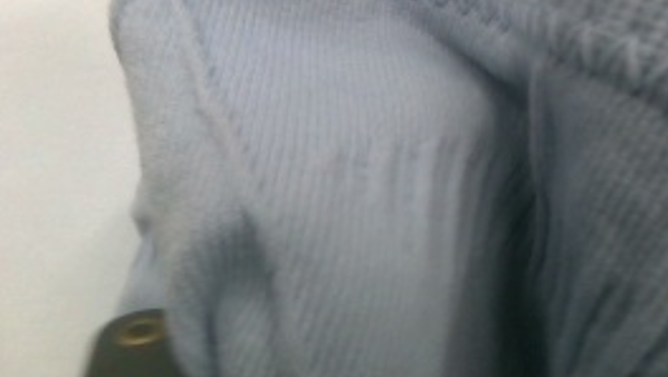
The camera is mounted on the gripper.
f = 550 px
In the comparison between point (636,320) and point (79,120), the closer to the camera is point (636,320).
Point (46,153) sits 19.5cm from the camera.
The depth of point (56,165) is 19.4cm.
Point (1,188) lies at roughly 18.7cm from the camera.
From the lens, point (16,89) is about 20.2cm away.
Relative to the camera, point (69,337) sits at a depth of 17.2cm.
